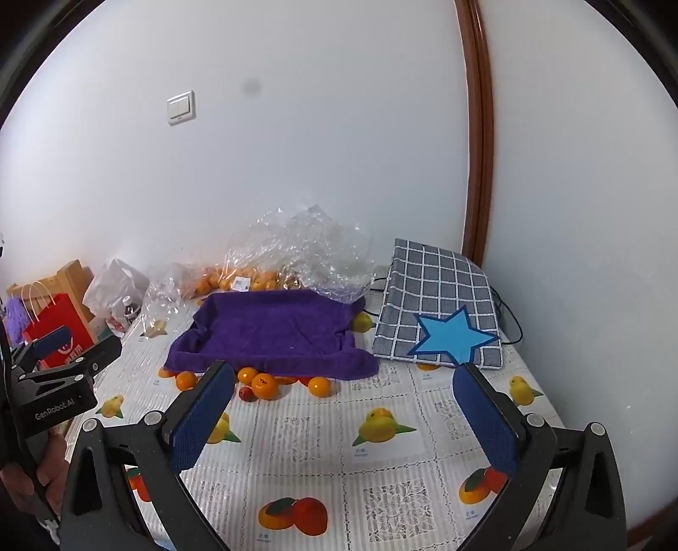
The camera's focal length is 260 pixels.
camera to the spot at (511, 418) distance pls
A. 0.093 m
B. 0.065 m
B

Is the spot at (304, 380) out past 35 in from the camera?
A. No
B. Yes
A

